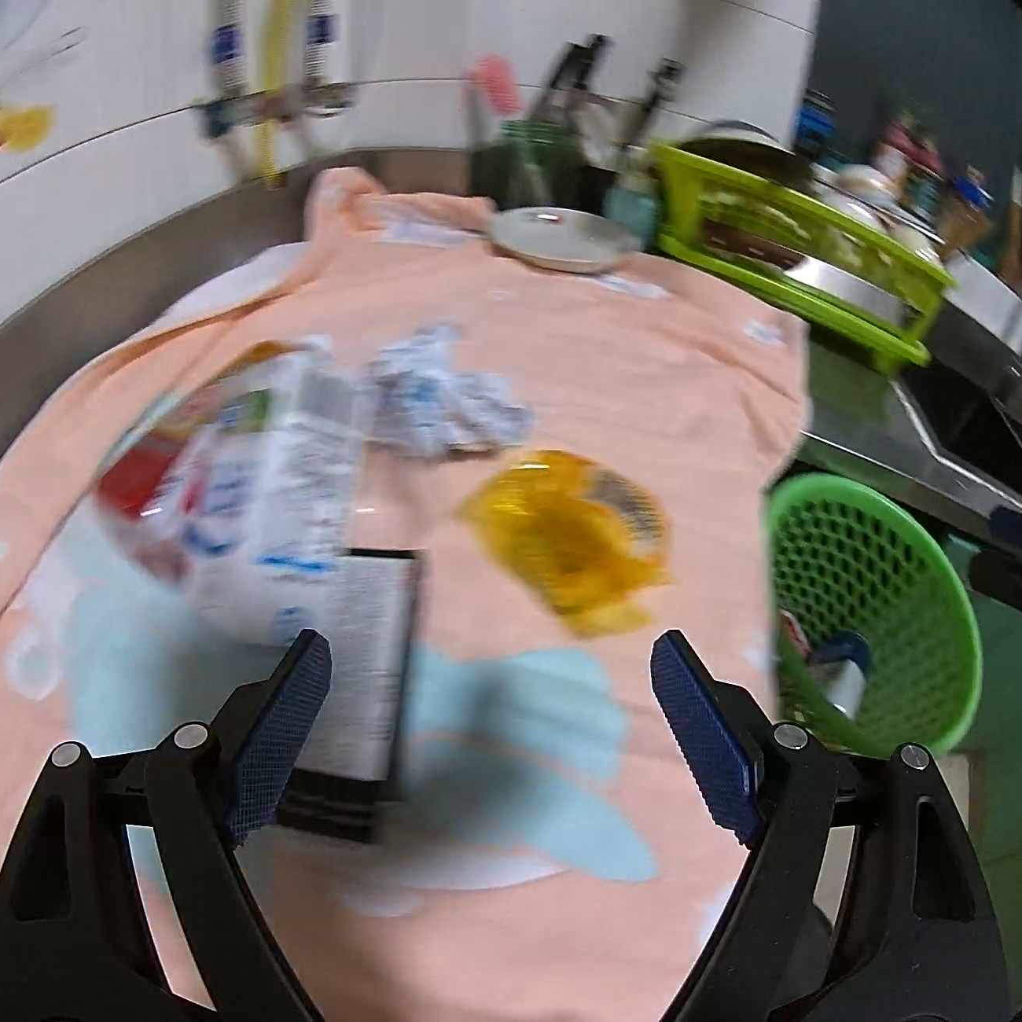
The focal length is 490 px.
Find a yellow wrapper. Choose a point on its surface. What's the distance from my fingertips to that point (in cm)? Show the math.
Where the fingertips would meet: pixel (490, 634), depth ~ 13.1 cm
Yellow wrapper: pixel (575, 543), depth ~ 21.5 cm
Ahead = object depth - fingertip depth = 21.5 - 13.1 = 8.4 cm
Right of the fingertips ~ 3.8 cm
Down from the fingertips ~ -1.9 cm
Distance = sqrt(ahead**2 + right**2 + down**2) = sqrt(8.4**2 + 3.8**2 + (-1.9)**2) = 9.4 cm
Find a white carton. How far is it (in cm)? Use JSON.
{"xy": [276, 504], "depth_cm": 15.7}
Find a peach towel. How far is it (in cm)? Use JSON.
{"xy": [567, 378], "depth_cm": 34.9}
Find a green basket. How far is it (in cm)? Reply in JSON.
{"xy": [873, 551], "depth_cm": 37.8}
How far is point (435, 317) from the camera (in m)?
0.399
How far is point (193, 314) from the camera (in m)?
0.331
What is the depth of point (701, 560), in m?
0.250
